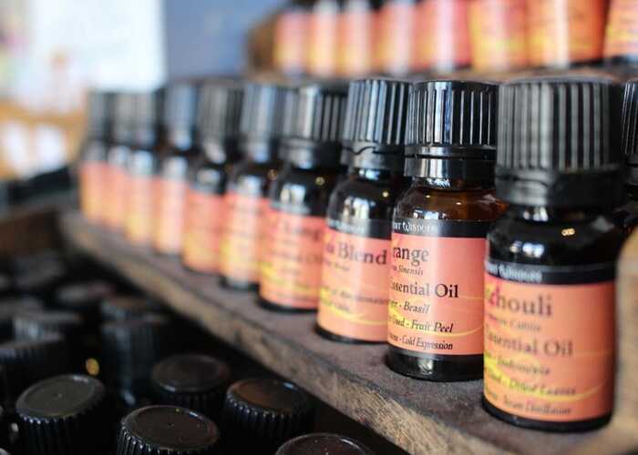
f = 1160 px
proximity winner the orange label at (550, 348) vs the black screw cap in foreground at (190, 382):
orange label
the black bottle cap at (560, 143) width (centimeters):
2.5
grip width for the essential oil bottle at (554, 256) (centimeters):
2.6
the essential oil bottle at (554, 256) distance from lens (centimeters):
23.3
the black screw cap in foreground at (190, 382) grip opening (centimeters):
2.1
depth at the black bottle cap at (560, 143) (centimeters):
23.5
